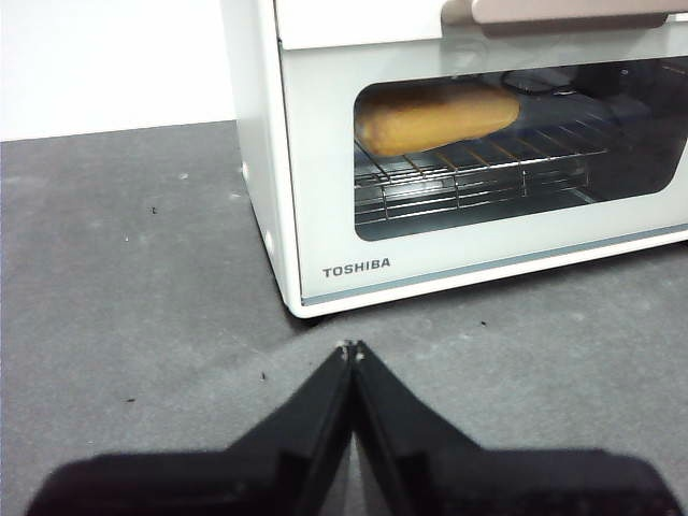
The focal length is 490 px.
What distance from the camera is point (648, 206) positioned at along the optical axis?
1.113ft

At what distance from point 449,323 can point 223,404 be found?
152 mm

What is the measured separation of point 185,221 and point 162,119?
30.0 centimetres

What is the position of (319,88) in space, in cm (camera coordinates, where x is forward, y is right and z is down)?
(22.8, -1.5, -7.9)

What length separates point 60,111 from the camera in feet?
2.09

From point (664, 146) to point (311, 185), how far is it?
0.817 ft

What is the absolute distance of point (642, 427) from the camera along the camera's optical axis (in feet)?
0.84

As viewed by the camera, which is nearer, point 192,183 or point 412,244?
point 412,244

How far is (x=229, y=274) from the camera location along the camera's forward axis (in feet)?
1.23

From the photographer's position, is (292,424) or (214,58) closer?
(292,424)

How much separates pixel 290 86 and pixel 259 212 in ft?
0.49

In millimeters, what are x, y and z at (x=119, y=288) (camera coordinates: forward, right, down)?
(360, -171, 22)

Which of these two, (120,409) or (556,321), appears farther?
(556,321)

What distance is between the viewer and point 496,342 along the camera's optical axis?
0.31 metres

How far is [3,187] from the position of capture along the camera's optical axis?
0.51m

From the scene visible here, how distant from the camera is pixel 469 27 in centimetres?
22.9

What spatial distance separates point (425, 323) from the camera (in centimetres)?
32.6
